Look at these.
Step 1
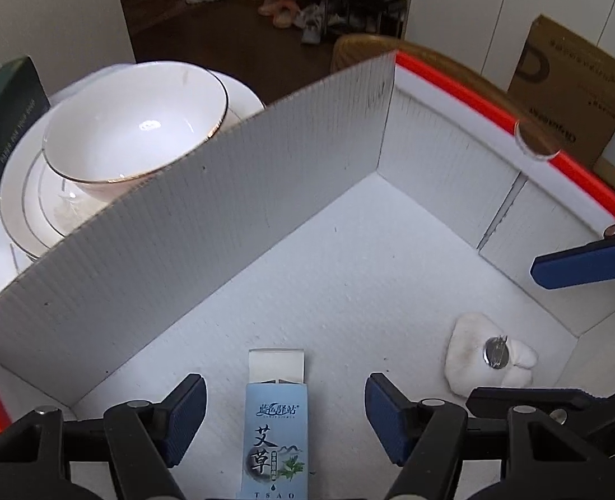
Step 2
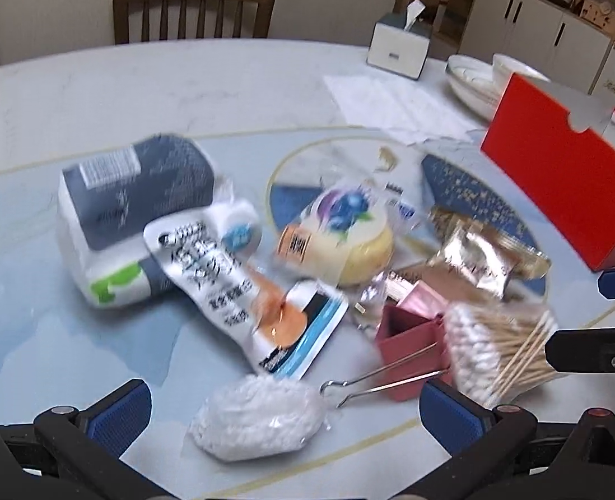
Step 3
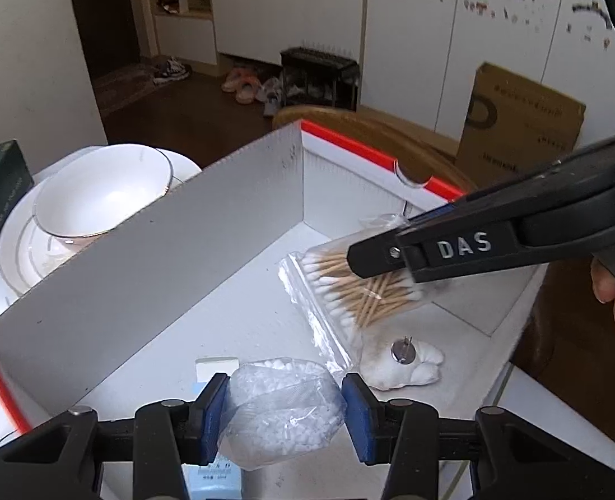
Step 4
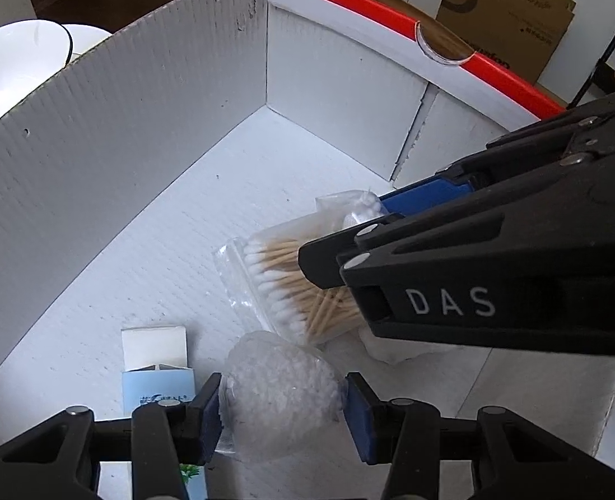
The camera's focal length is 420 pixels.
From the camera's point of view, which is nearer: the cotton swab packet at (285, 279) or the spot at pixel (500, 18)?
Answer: The cotton swab packet at (285, 279)
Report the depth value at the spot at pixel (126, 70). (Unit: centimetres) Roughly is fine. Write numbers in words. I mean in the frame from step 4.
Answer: Sixteen centimetres
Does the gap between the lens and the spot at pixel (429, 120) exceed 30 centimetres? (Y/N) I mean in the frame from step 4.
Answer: N
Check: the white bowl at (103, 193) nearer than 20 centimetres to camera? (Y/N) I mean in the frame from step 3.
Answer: N
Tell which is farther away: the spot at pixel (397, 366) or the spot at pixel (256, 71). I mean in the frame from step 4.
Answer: The spot at pixel (256, 71)
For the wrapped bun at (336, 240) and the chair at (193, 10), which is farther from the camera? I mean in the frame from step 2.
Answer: The chair
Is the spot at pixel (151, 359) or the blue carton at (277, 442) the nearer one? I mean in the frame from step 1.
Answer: The blue carton at (277, 442)
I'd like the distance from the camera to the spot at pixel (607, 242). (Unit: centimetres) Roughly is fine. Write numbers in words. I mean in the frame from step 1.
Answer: Fifteen centimetres
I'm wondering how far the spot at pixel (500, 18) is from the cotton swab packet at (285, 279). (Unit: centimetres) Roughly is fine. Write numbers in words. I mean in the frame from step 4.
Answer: One hundred forty-nine centimetres
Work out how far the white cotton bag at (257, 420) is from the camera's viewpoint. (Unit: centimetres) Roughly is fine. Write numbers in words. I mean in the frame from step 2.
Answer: Sixteen centimetres
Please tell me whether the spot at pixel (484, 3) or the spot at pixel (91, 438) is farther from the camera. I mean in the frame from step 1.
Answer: The spot at pixel (484, 3)
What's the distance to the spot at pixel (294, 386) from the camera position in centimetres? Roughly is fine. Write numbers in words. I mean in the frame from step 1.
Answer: Nineteen centimetres
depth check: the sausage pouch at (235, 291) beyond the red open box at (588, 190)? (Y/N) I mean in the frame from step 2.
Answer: N
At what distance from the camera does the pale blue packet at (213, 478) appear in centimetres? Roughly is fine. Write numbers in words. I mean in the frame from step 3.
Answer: Twenty centimetres
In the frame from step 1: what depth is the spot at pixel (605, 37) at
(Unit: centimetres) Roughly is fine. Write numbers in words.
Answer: One hundred nine centimetres
